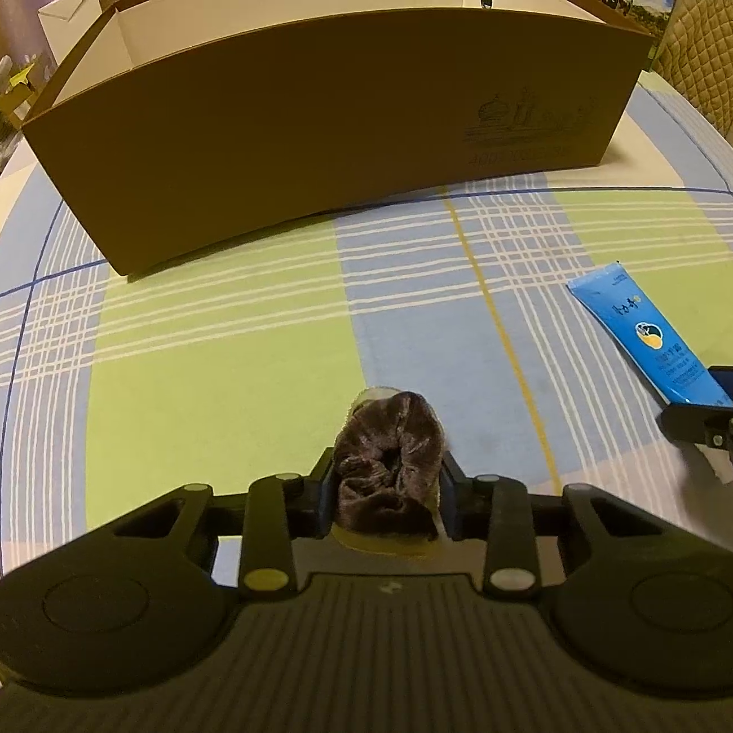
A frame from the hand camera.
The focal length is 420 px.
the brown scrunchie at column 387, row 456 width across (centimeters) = 3
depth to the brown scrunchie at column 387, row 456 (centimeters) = 13
